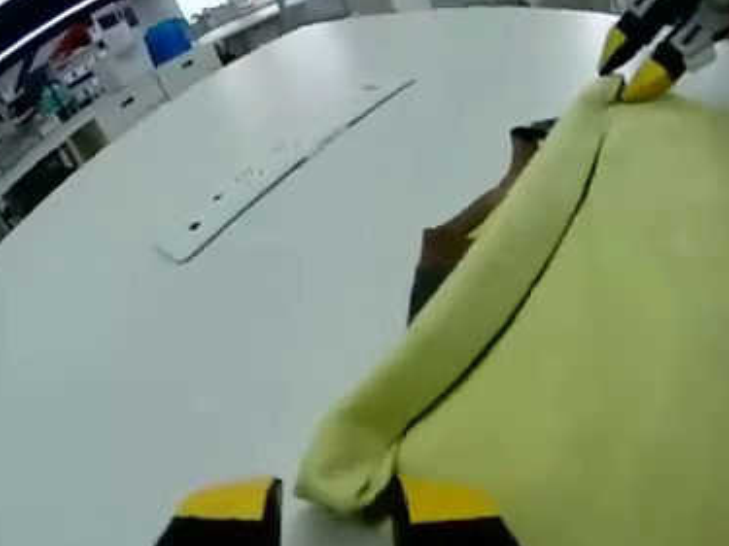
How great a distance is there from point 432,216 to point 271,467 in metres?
0.152

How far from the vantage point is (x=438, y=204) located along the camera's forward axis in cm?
22.8

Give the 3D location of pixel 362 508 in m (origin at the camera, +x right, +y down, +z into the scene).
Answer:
(0.001, 0.079, 0.122)

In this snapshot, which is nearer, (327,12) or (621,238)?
(621,238)

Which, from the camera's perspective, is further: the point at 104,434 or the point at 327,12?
the point at 327,12

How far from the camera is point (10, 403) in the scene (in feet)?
0.695

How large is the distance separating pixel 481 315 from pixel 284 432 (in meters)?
0.088

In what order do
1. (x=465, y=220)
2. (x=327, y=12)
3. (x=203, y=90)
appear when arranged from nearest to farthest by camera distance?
(x=465, y=220), (x=203, y=90), (x=327, y=12)

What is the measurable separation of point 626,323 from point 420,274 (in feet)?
0.306

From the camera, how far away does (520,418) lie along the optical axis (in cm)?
12.4

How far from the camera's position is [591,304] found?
14.7cm

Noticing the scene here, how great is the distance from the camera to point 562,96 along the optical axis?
0.976 ft

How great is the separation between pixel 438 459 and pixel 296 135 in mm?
316

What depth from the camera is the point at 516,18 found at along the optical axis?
54.5 cm

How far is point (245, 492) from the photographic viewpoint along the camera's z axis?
9.0 cm

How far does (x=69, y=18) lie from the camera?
13.062 ft

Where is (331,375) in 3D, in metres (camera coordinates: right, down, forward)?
(-0.013, 0.042, 0.165)

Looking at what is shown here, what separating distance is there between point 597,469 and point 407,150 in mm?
239

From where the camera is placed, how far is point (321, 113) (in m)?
0.384

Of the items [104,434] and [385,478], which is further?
[104,434]

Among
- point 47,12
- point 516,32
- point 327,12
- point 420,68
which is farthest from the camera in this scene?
point 47,12

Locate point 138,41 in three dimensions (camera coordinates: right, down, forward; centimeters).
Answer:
(-120.6, -132.6, 175.9)

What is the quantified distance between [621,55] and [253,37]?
9.818 feet
